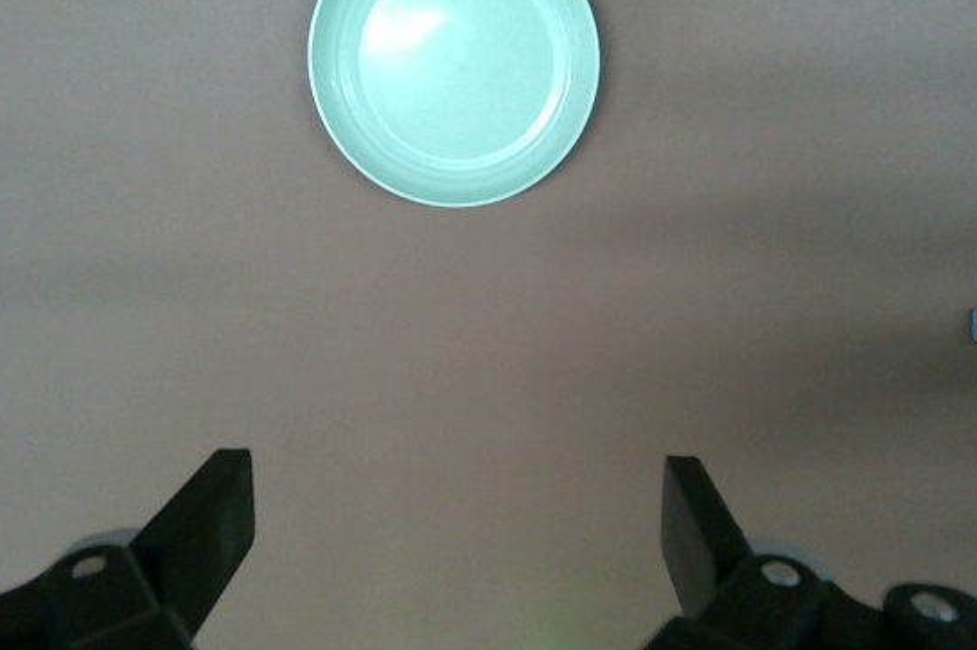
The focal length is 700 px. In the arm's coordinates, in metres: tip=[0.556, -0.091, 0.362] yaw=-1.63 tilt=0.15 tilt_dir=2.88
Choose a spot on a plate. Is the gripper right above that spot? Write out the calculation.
Plate: pixel (455, 58)
Spot straight below the gripper: (502, 203)
Offset right in the image ≈ -0.032 m
Offset up in the image ≈ 0.101 m
Image right, in the arm's axes = (cos(yaw), sin(yaw)) = (cos(-1.63), sin(-1.63)) = (-0.059, -0.998)
Image up, in the arm's axes = (-sin(yaw), cos(yaw)) = (0.998, -0.059)
Move = offset right × image right + offset up × image up = -0.032 × (-0.059, -0.998) + 0.101 × (0.998, -0.059) = (0.103, 0.026) m
Target = tip + move = (0.556, -0.091) + (0.103, 0.026) = (0.659, -0.065) m
Distance to move = √(0.103² + 0.026²) = 0.106 m
Lined up (within 0.02 m)? 0.106 ≥ 0.02, so no
